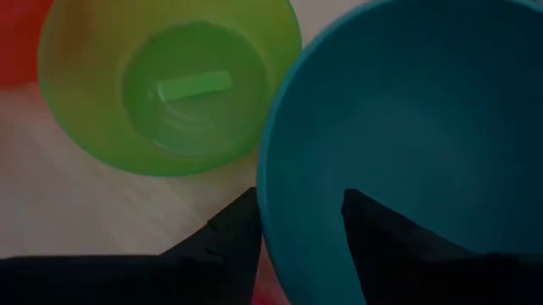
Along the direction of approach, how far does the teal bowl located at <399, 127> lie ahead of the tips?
I'd say 5.2 centimeters.
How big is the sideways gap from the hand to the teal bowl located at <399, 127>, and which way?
5.8 centimeters right, more or less.
